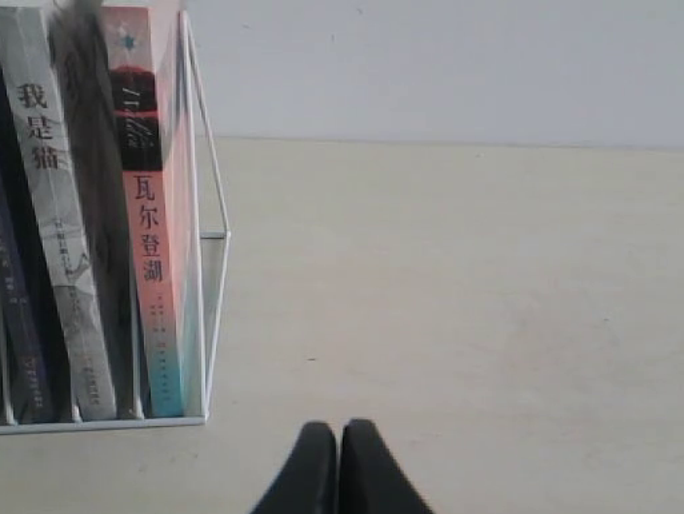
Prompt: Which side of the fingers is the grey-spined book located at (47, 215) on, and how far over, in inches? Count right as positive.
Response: -4.8

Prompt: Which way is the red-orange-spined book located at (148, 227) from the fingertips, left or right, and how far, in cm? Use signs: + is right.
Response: -8.2

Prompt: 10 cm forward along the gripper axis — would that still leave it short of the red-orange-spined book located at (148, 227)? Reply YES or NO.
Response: YES.

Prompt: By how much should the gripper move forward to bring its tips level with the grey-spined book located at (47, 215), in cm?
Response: 16.9

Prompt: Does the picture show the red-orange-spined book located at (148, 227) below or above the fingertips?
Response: Above.

